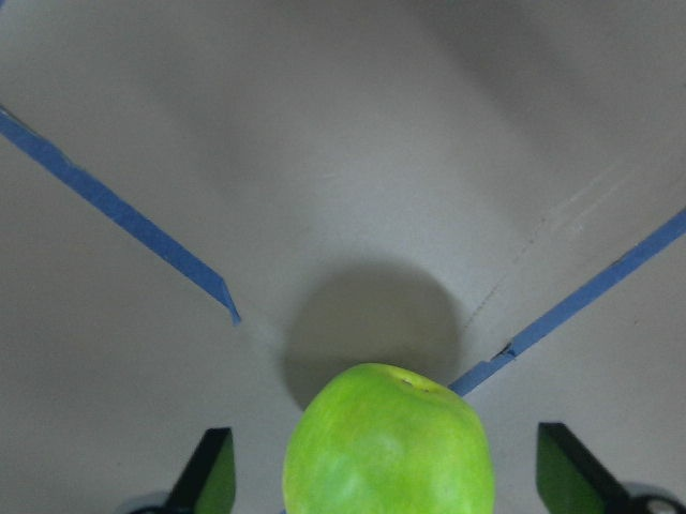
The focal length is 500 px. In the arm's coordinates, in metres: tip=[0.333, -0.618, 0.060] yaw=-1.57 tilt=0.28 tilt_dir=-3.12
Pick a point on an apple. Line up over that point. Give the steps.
Apple: at (388, 441)
Where the gripper would land: (377, 394)
Error right in the picture ≈ 0.003 m
Error up in the picture ≈ -0.008 m
Picture right, in the arm's axes = (cos(yaw), sin(yaw)) = (cos(-1.57), sin(-1.57)) = (0.001, -1.000)
Picture up, in the arm's axes = (-sin(yaw), cos(yaw)) = (1.000, 0.001)
Move = error right · picture right + error up · picture up = 0.003 · (0.001, -1.000) + (-0.008) · (1.000, 0.001) = (-0.008, -0.003) m
Goal = tip + move = (0.333, -0.618) + (-0.008, -0.003) = (0.325, -0.621) m
Distance to move = √((-0.008)² + (-0.003)²) = 0.009 m
Already lined up (within 0.02 m)? 0.009 < 0.02, so yes
